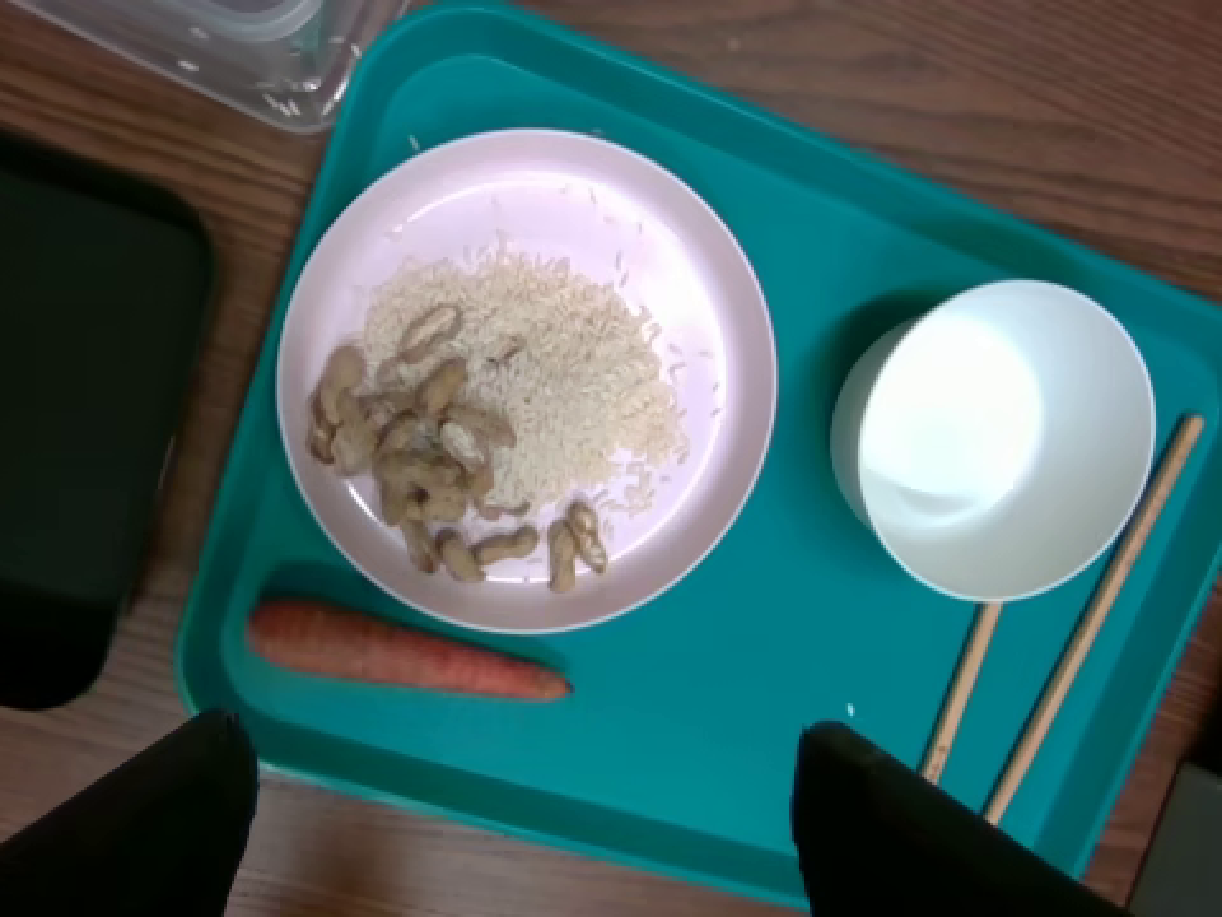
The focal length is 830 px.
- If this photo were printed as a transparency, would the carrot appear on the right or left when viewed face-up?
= left
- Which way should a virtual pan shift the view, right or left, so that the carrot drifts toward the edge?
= right
